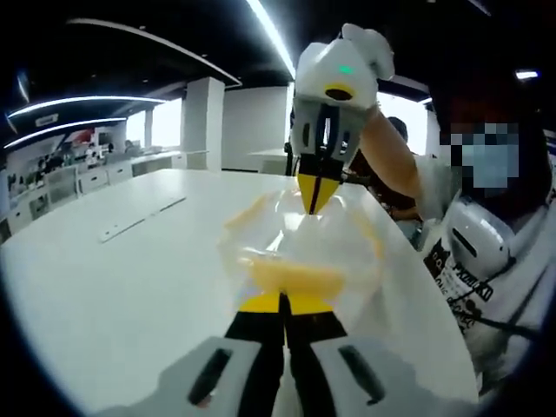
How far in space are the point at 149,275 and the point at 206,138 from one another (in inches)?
166.81

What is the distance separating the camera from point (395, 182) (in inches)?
12.53

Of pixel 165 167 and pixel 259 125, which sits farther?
pixel 259 125

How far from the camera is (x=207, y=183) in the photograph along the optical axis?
26.01 inches

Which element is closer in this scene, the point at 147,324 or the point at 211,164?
the point at 147,324

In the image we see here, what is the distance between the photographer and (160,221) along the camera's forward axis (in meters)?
0.331

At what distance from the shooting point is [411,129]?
346.2cm

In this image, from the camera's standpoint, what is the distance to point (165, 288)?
6.60 inches

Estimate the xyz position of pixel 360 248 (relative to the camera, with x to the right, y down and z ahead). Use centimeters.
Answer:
(13.1, 6.7, 28.3)

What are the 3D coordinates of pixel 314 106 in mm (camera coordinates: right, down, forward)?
(33, -106, 169)

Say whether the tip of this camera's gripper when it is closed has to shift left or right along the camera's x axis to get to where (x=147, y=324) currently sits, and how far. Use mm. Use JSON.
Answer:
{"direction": "left", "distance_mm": 131}

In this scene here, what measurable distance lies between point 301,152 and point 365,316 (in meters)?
0.188

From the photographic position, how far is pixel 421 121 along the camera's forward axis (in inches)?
129.26

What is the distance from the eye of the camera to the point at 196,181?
694mm

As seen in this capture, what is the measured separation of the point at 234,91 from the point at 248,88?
41.3cm

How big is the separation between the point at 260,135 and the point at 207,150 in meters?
1.439

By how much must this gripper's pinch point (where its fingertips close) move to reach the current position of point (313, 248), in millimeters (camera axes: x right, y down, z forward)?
(49, 11, 151)

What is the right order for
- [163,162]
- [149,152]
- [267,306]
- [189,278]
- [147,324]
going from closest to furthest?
[267,306] < [147,324] < [189,278] < [163,162] < [149,152]

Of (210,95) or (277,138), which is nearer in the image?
(210,95)

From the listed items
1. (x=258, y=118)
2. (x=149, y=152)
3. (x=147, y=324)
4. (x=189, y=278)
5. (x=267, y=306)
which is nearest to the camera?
(x=267, y=306)

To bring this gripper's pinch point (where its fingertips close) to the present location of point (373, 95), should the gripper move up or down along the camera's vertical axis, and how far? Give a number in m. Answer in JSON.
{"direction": "up", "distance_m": 0.148}

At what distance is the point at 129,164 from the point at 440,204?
280.1 centimetres

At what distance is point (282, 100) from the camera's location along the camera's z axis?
159.24 inches

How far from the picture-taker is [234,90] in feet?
13.564

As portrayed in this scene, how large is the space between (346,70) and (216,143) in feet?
15.116

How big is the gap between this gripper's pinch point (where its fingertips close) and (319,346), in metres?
0.074

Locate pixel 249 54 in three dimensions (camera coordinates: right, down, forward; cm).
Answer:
(-64.8, -300.1, 260.3)
